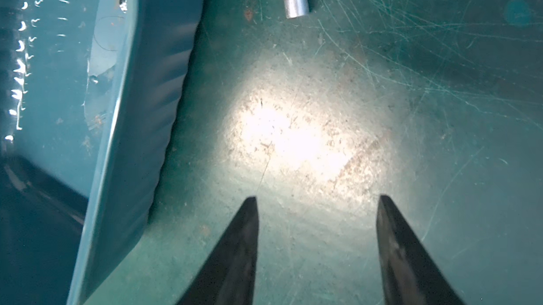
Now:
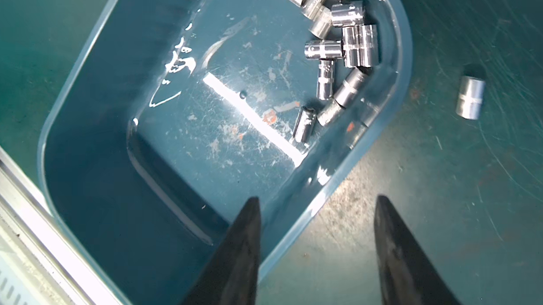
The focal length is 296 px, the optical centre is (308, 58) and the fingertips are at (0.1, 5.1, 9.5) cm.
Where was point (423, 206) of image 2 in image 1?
[294, 133]
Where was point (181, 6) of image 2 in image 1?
[1, 6]
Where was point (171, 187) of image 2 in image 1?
[65, 200]
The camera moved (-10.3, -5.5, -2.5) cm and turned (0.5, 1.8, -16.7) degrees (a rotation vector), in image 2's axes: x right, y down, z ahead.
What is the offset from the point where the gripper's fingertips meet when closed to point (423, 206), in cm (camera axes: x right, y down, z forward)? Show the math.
Same point in image 1: (294, 133)
Lens distortion: small
Corrected for the turn = (294, 133) rotated by (-0.5, -1.8, 16.7) degrees = (263, 127)
Shift in x = 263 - 423 = -160 px
Pixels from centre = 263 - 308 = -45 px
Depth = (focal length · move right - pixels from centre · move ahead) / shift = (296 · (-10.3) - (-45) · (-2.5)) / (-160) = (-3048.8 - 112.5) / (-160) = -3161.3 / (-160) = 19.8 cm
Right of the camera ≈ 7.7 cm
Down from the camera ≈ 9.3 cm
Offset = (right, down, depth) - fingertips = (7.7, 9.3, 19.8) - (0.1, 5.1, 9.5) = (7.6, 4.2, 10.3) cm
Would closing now pinch that exact spot? no
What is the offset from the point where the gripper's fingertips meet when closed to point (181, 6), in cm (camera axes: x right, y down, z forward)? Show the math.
Same point in image 1: (1, 6)
Lens distortion: small
Corrected for the turn = (1, 6) rotated by (-0.5, -1.8, 16.7) degrees = (11, -83)
Shift in x = 11 - 181 = -170 px
Pixels from centre = 11 - 308 = -297 px
Depth = (focal length · move right - pixels from centre · move ahead) / shift = (296 · (-10.3) - (-297) · (-2.5)) / (-170) = (-3048.8 - 742.5) / (-170) = -3791.3 / (-170) = 22.3 cm
Right of the camera ≈ -9.6 cm
Down from the camera ≈ -3.6 cm
Offset = (right, down, depth) - fingertips = (-9.6, -3.6, 22.3) - (0.1, 5.1, 9.5) = (-9.7, -8.7, 12.8) cm
Would closing now pinch that exact spot? no
